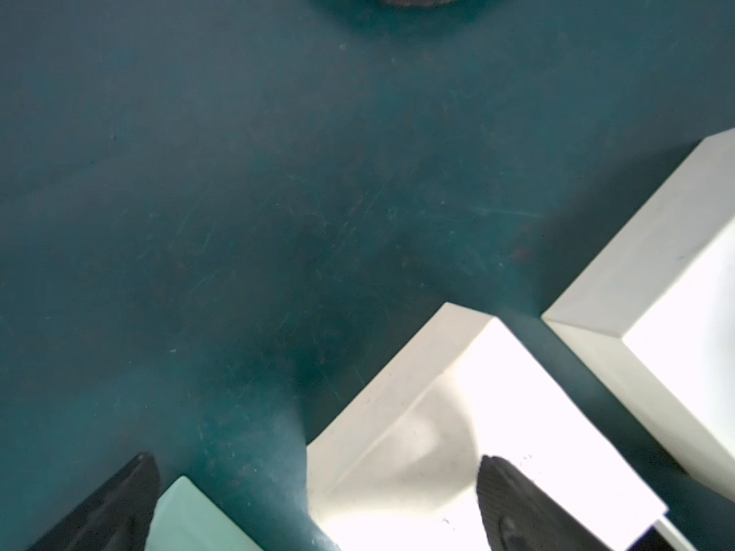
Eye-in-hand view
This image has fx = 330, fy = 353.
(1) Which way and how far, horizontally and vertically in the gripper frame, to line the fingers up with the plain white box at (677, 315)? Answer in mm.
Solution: Move the gripper 103 mm to the right and 38 mm up.
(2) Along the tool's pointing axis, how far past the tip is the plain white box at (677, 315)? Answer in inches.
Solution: The plain white box at (677, 315): 0.8 in.
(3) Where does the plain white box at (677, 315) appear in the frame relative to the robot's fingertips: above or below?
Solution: In the frame, the plain white box at (677, 315) is above the robot's fingertips.
